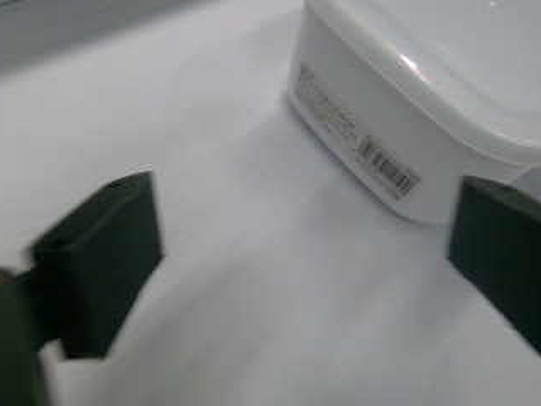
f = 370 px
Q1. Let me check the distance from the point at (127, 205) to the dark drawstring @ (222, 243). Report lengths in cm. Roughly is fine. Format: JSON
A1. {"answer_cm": null}

Q2. Find a barcode label. Give the pixel, then the depth in cm. Format: JSON
A2. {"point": [386, 161], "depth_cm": 14}

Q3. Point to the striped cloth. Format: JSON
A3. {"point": null}

